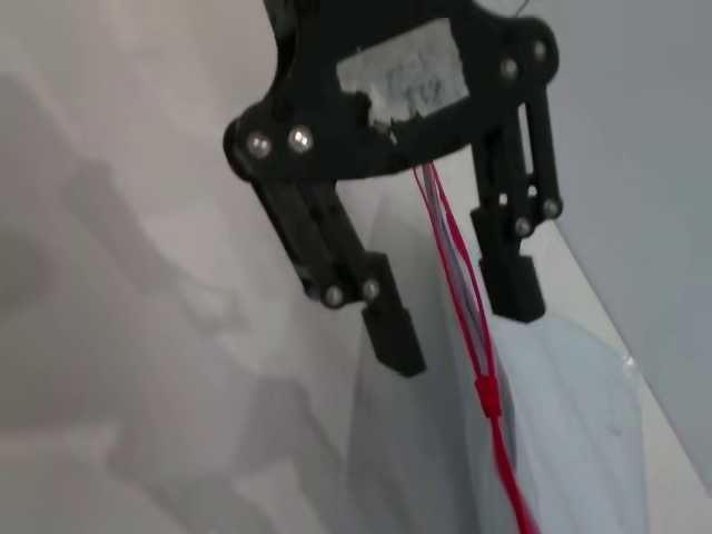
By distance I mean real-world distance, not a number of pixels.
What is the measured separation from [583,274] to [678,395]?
10.5cm

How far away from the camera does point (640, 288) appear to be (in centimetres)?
46.2

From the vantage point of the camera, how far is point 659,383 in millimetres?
452

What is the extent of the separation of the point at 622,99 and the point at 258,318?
31.7cm

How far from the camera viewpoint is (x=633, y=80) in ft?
1.51

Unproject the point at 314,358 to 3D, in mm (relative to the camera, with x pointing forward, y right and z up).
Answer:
(304, -22, -41)

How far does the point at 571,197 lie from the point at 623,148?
5.2 centimetres

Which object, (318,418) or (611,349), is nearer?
(318,418)

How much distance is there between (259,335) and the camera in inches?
11.52

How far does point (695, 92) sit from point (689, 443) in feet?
0.73

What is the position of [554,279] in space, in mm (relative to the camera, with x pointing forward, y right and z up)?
(472, 133, -8)

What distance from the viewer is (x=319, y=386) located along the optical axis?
0.30 m

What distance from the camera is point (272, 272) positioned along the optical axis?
0.31 meters

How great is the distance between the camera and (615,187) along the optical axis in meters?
0.47

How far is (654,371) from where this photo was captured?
455 mm

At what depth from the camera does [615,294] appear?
1.565ft

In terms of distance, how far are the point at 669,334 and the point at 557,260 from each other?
3.46 inches

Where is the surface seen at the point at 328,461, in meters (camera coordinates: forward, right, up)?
(0.280, -0.014, -0.080)

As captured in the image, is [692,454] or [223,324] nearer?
[223,324]

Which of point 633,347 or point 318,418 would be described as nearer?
point 318,418

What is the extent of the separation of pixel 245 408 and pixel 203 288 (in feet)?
0.17
